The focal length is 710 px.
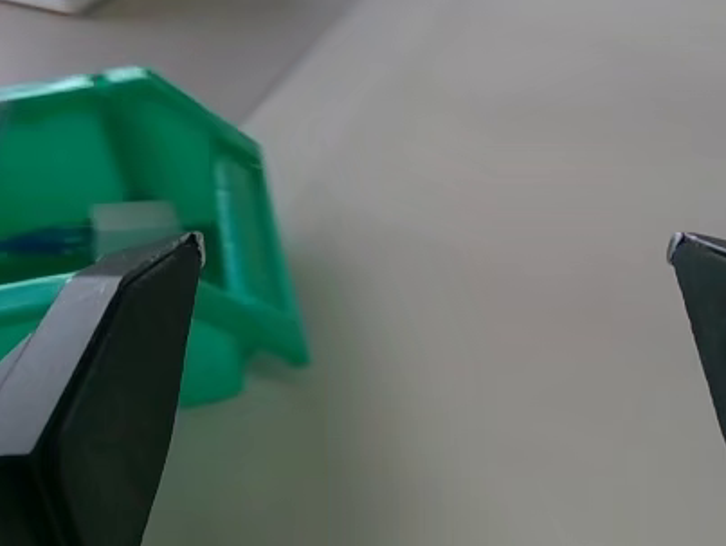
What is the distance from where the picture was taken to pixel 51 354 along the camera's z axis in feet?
0.231

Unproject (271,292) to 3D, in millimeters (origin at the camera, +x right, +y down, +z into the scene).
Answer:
(-33, 7, 258)

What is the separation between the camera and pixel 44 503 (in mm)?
64

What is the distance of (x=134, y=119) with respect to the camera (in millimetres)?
271

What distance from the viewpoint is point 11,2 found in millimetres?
500

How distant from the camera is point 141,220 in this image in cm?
27.9

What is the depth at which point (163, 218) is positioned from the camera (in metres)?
0.281

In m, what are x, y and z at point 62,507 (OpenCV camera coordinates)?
(-0.027, 0.021, 0.065)

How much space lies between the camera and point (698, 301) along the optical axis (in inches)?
3.91

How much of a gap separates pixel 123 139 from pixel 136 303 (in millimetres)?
214

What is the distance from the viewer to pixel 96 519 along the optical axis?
2.75 inches

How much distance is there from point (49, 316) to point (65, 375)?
0.035 ft

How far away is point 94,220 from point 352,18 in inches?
9.76

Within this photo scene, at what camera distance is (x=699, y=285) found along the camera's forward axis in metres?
0.099

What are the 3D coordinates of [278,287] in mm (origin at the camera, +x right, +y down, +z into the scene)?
(-30, 5, 259)
